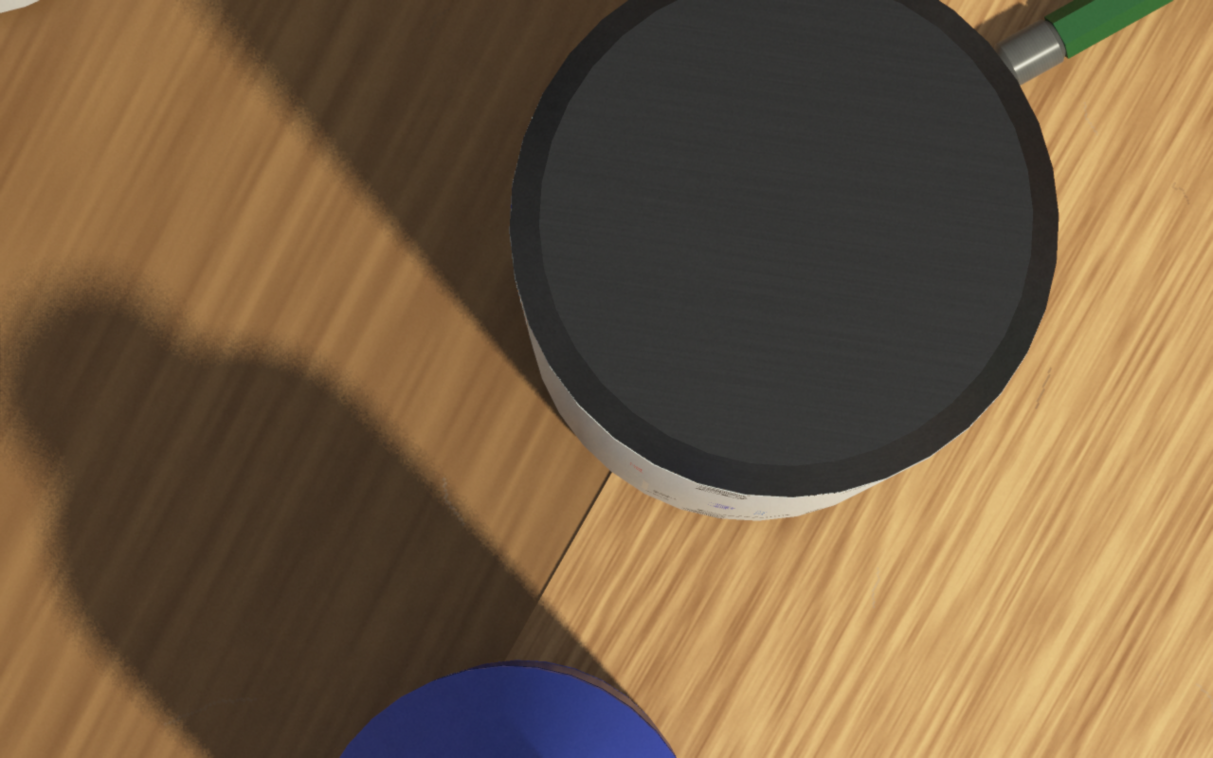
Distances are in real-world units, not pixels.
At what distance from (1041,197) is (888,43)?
29 mm

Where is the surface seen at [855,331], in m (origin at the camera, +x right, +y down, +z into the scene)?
(0.033, -0.006, 0.440)

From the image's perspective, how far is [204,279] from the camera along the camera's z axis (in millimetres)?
552

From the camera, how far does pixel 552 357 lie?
44.3 centimetres

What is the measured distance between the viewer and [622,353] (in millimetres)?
440

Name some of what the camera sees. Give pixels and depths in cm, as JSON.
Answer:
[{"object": "can", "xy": [780, 244], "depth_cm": 44.1}]

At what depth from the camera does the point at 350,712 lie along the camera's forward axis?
54.7 centimetres

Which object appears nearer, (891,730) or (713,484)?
(713,484)

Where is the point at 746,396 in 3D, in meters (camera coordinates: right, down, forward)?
(0.019, 0.002, 0.439)

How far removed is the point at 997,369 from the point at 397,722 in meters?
0.097

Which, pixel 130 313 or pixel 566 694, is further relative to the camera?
pixel 130 313

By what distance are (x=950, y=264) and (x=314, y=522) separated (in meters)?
0.149

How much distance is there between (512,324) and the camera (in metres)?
0.551

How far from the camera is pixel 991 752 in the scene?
1.790ft

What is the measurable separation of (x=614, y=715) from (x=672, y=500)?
0.071 m

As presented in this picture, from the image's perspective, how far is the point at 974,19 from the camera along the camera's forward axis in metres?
0.554

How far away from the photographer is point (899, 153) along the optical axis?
442 millimetres
